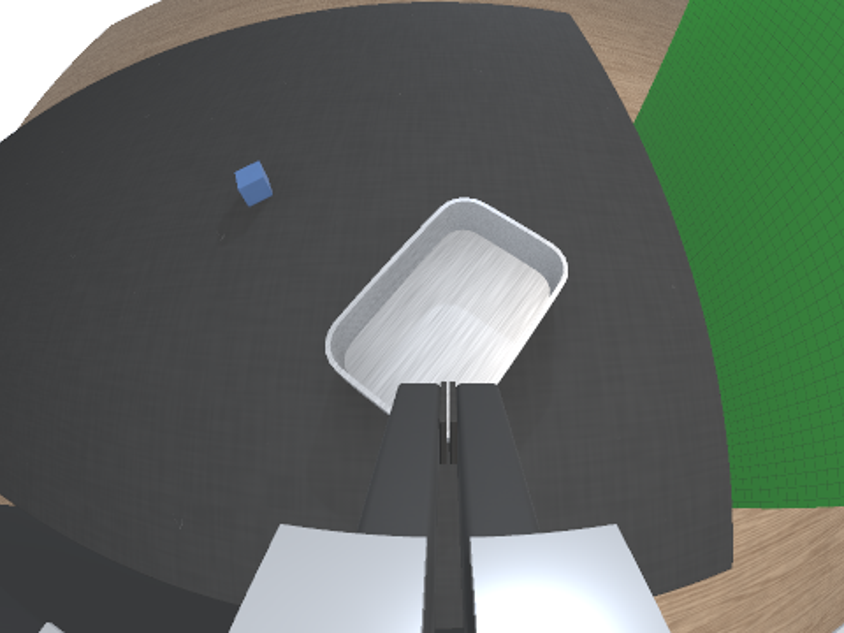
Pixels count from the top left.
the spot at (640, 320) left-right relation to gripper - Right.
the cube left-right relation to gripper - Left.
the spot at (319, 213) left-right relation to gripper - Left.
